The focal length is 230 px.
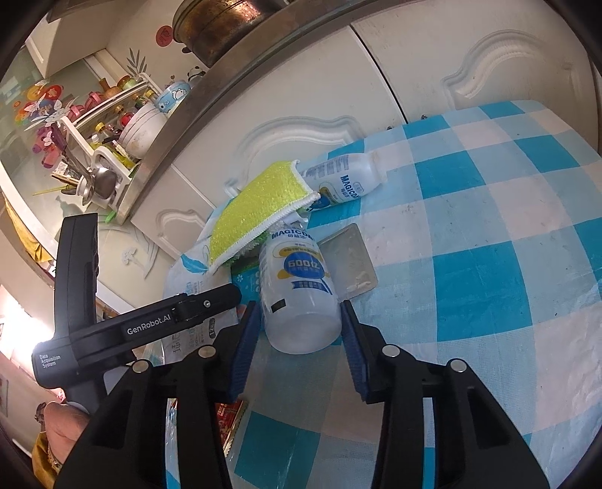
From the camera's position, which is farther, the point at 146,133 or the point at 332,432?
the point at 146,133

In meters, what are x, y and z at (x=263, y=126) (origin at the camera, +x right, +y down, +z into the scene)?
(-0.058, -0.183, 0.310)

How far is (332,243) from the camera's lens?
0.171m

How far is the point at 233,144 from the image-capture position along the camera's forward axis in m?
0.343

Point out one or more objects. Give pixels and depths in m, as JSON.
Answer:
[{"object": "bottle", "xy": [299, 293], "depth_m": 0.104}, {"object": "tabletop", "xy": [488, 233], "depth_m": 0.111}]

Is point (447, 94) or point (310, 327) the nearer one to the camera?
point (310, 327)

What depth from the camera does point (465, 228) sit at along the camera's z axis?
0.408 ft

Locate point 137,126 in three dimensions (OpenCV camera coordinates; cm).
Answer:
(-36.2, -26.9, 35.9)

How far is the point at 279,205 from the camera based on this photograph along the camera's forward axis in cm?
14.1

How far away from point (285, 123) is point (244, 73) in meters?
0.097

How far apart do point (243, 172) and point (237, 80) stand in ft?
0.570

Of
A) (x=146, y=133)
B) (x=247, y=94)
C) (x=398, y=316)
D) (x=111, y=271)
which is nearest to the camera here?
(x=398, y=316)

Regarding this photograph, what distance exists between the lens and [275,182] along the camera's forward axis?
161mm

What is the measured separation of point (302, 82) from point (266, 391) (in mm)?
332

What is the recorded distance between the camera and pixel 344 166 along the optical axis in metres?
0.183

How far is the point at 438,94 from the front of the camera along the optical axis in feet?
0.677

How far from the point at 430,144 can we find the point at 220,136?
0.313m

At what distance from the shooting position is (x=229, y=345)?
0.082 metres
